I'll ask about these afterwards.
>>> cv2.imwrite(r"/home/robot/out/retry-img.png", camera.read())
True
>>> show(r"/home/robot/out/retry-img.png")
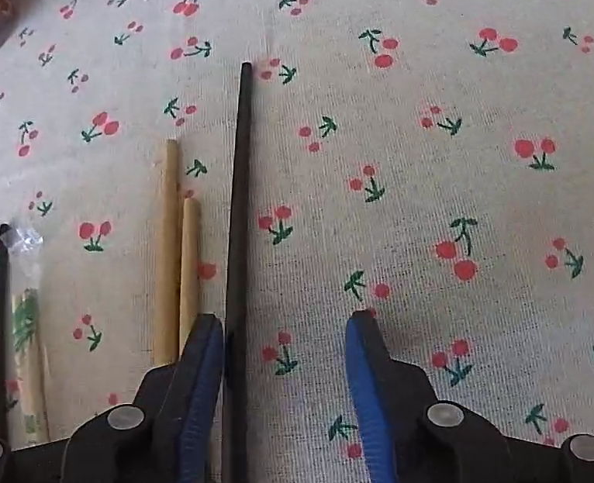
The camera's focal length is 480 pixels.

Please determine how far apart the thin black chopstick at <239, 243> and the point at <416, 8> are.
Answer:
0.107 meters
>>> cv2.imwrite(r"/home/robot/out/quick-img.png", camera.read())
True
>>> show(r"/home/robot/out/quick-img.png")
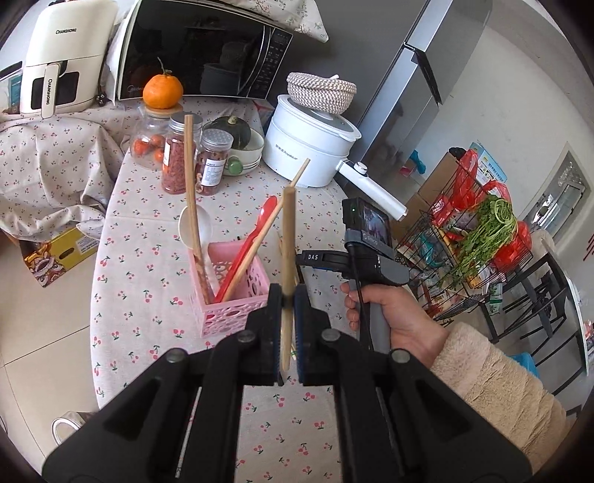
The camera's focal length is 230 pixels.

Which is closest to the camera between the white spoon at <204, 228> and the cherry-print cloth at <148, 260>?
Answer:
The white spoon
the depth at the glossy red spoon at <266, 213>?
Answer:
0.246 meters
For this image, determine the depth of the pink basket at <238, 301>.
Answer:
0.201 meters
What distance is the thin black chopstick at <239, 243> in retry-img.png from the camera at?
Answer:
0.142 meters
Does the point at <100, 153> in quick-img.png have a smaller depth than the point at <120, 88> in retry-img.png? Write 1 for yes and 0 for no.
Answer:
0
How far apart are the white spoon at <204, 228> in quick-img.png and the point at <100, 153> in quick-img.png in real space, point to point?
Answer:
0.420 meters
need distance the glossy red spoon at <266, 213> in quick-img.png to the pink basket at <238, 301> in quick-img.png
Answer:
0.098 meters
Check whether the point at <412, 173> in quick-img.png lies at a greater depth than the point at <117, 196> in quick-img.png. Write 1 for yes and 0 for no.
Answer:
1
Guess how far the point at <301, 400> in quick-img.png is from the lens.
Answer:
0.235 meters
